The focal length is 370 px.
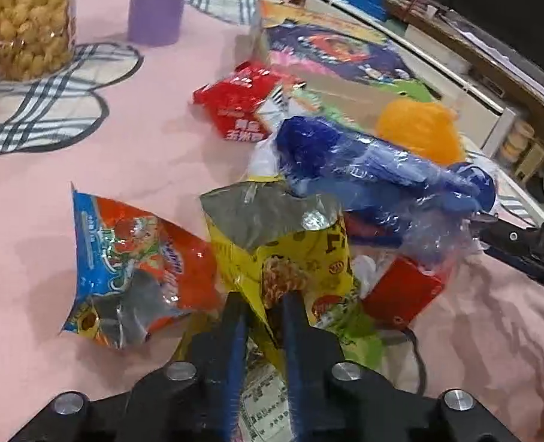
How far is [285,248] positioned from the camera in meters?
0.122

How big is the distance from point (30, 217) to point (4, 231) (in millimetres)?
18

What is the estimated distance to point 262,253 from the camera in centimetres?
11.9

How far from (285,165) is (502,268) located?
0.715ft

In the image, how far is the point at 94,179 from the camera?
207 millimetres

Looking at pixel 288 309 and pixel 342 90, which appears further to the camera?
pixel 342 90

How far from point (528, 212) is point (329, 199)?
326 mm

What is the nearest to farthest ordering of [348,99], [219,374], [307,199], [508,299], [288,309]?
[219,374], [288,309], [307,199], [508,299], [348,99]

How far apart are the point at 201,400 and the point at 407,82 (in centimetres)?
36.9

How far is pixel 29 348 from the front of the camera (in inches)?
5.22

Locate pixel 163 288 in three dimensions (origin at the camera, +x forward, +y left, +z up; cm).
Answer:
(14.7, 4.4, -2.8)

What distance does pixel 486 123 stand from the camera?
3.914ft

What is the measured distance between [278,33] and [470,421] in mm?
356

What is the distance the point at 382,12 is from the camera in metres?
1.443

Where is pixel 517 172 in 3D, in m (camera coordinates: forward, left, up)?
(1.197, -0.953, 0.180)

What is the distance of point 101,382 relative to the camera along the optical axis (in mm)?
136

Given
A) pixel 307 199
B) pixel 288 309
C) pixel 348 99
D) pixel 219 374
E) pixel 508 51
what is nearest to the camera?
pixel 219 374

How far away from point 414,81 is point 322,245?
0.312 m

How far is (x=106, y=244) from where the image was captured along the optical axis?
145 mm

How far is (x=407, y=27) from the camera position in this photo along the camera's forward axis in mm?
1384

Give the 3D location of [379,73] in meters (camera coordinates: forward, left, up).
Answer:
(0.341, -0.109, 0.147)

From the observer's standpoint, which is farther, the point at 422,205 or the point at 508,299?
the point at 508,299

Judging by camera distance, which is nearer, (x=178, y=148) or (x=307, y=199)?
(x=307, y=199)
